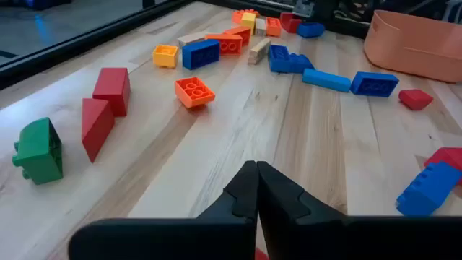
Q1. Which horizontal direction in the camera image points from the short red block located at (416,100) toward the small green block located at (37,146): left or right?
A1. Left.

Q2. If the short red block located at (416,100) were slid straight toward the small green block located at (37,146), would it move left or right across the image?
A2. Left.

